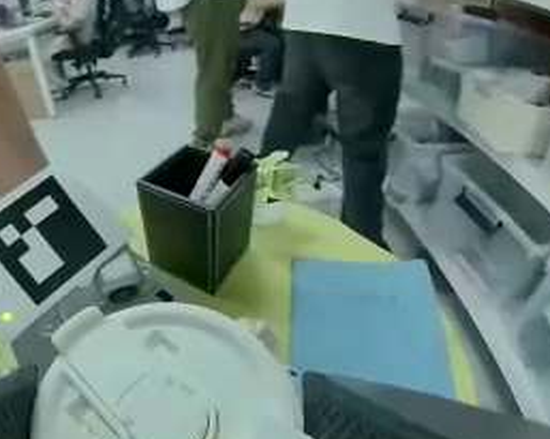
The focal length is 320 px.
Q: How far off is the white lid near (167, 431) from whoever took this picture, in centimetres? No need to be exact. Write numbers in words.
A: seven centimetres
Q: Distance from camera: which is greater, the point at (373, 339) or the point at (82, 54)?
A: the point at (82, 54)
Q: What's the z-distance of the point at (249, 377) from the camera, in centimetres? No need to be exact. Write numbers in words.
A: nine centimetres
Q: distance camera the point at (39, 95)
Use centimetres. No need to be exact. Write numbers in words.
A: two hundred seven centimetres
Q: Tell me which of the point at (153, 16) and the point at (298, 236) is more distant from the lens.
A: the point at (153, 16)
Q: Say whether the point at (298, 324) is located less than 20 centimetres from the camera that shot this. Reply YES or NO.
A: NO
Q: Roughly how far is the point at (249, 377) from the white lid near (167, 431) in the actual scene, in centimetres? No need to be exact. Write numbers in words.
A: three centimetres
